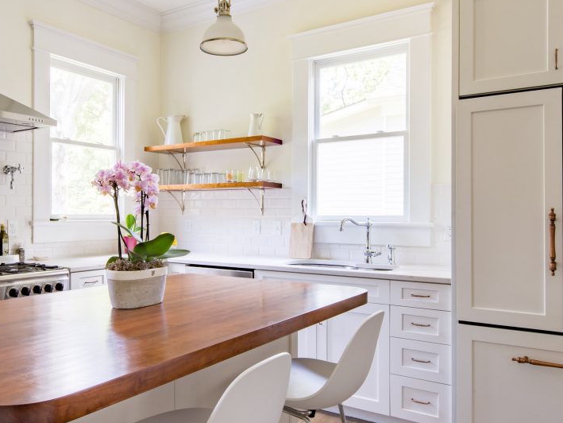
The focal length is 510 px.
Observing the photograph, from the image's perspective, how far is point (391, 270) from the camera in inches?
135

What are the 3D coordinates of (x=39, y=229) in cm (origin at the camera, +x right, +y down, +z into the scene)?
(-191, 14, 381)

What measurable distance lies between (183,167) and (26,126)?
5.61 ft

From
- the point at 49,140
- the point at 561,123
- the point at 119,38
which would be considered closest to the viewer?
the point at 561,123

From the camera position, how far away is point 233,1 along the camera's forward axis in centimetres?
460

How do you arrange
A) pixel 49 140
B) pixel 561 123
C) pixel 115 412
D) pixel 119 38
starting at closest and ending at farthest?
pixel 115 412 → pixel 561 123 → pixel 49 140 → pixel 119 38

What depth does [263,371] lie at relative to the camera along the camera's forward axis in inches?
43.4

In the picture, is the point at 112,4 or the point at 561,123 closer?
the point at 561,123

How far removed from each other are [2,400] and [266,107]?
3.89 metres

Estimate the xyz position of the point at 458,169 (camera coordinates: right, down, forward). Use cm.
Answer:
(94, -22, 288)

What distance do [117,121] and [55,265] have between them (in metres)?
1.77

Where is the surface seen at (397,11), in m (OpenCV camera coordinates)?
(0.82, -1.44, 3.85)

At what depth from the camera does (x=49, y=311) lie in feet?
5.32

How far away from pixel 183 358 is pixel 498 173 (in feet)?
7.20

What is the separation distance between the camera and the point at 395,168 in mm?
3929

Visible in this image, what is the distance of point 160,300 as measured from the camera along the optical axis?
179 centimetres

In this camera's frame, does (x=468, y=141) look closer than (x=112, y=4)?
Yes

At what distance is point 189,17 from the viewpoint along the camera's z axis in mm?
4917

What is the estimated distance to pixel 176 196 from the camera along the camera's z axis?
492 cm

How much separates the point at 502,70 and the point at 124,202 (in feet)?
11.1

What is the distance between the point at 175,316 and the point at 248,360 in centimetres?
50

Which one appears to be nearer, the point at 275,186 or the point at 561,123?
the point at 561,123

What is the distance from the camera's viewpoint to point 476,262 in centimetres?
282
